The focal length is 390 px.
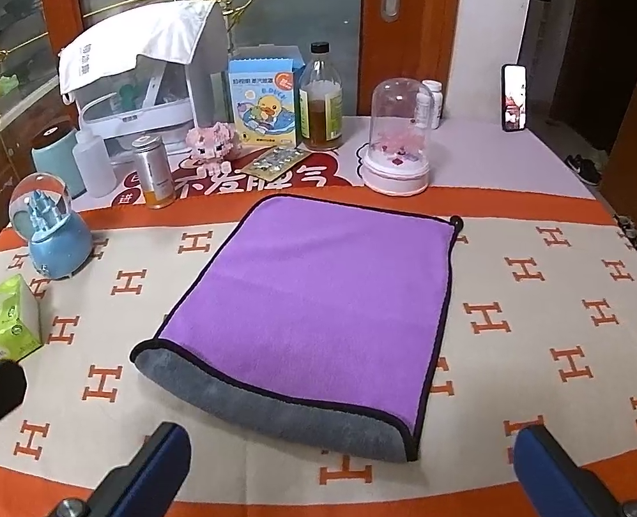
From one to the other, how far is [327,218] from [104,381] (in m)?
0.352

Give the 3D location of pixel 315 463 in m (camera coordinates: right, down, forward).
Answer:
(-0.005, 0.176, 0.305)

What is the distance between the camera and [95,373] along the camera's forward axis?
375 mm

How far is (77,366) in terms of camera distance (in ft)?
1.253

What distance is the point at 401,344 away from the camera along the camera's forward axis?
388 millimetres

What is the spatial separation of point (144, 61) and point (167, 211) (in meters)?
0.293

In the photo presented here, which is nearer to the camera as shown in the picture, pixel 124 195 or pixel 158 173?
pixel 158 173

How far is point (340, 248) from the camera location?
494mm

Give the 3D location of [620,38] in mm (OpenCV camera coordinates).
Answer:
(1998, -1649, 1786)

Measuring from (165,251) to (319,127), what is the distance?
33.9cm

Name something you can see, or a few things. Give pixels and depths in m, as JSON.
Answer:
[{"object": "snow globe", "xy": [53, 230], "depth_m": 0.450}]

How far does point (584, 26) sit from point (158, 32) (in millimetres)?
3168

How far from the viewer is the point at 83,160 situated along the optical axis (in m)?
0.590

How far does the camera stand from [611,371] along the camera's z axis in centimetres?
34.7

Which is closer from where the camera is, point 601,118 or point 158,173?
point 158,173

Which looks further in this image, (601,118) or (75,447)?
(601,118)

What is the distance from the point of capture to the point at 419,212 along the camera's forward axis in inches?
21.92

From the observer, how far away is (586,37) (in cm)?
218.4
